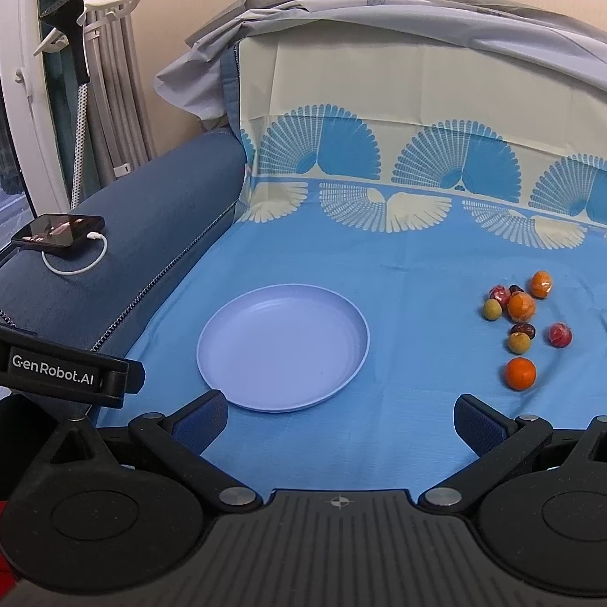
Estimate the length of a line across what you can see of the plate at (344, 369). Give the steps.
Actual size ~ 19.9 cm
Edges: (196, 348), (369, 348)
Size in pixels = 369 - 196 = 173 px
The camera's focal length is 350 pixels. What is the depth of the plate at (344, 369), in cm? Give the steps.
Depth = focal length * actual size / size in pixels = 350 * 19.9 / 173 = 40.3 cm
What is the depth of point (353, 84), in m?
0.605
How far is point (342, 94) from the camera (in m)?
0.618
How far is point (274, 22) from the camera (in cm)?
53.9
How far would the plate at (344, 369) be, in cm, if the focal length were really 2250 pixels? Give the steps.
Depth = focal length * actual size / size in pixels = 2250 * 19.9 / 173 = 258.8 cm
